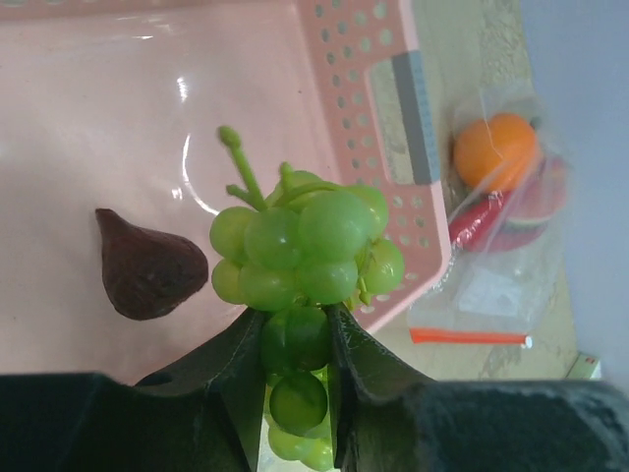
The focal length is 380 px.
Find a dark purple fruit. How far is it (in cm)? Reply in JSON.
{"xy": [147, 263], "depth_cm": 18.1}
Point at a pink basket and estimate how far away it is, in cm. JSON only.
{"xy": [118, 119], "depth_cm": 20.1}
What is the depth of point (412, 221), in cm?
26.5
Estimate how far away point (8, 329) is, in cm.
18.2
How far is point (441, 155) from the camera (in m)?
0.383
